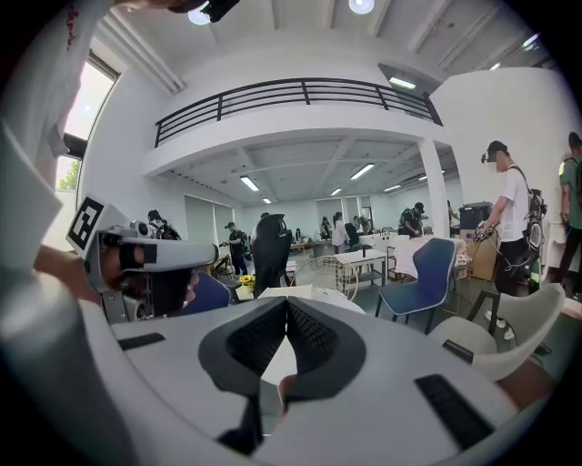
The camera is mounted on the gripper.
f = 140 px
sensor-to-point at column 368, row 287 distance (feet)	6.4
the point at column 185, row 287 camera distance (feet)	0.4
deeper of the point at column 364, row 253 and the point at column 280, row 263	point at column 364, row 253
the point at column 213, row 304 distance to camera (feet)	2.6
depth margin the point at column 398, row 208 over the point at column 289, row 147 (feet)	7.7
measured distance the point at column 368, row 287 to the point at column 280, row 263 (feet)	5.5
